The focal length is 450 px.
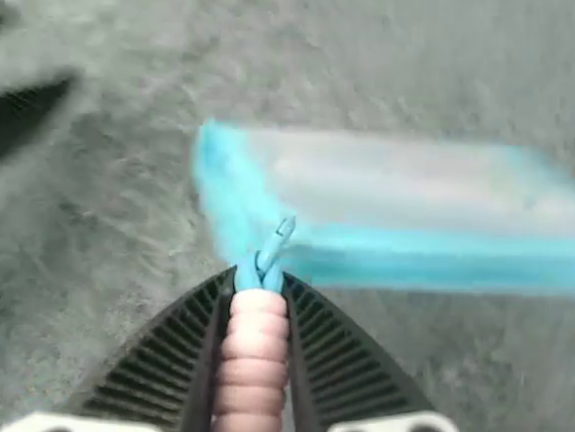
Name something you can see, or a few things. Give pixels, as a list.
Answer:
- blue-edged pouch (399,211)

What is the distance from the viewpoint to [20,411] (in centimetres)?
25.0

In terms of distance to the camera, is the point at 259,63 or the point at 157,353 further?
the point at 259,63

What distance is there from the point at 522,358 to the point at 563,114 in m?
0.183

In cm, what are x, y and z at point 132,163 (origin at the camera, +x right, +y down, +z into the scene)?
(-9.6, -3.3, 28.3)

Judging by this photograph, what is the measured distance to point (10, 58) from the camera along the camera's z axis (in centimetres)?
28.2

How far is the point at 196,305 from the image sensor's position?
113 mm

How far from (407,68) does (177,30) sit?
16.2 cm

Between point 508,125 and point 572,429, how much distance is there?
211 millimetres

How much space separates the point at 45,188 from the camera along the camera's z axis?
0.893 feet

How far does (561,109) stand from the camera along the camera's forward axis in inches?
13.48

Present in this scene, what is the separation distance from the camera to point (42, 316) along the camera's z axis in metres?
0.260

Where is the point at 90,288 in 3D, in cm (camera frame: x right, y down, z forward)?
(-11.5, 4.2, 26.7)

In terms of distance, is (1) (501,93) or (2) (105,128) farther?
(1) (501,93)

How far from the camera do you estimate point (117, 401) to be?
8.2 centimetres

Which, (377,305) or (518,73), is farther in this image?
(518,73)

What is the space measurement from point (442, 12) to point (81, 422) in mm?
356

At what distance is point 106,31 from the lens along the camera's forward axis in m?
0.294
